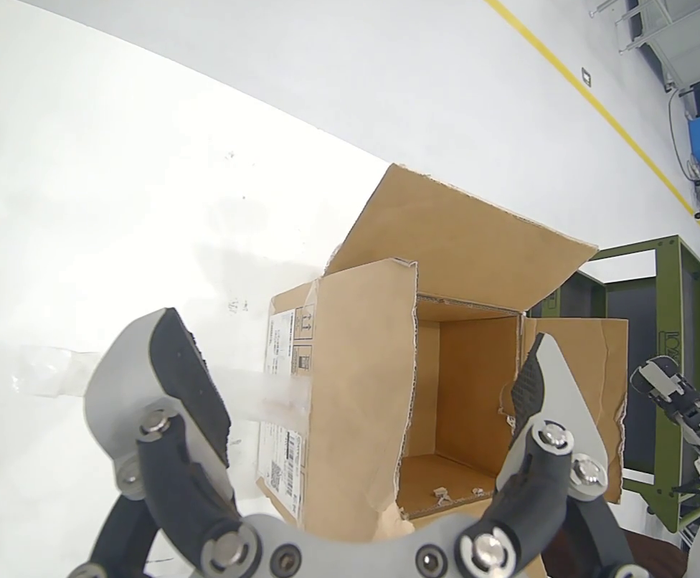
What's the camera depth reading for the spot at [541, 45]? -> 2.17 metres
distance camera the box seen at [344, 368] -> 0.25 metres
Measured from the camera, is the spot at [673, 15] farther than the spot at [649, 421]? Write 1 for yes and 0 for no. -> 1
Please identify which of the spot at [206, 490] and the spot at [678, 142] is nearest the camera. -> the spot at [206, 490]
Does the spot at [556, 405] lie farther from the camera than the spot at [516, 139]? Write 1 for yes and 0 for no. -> 0
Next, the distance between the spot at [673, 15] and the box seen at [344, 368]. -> 4.47 metres
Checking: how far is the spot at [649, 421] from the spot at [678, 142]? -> 4.40 metres
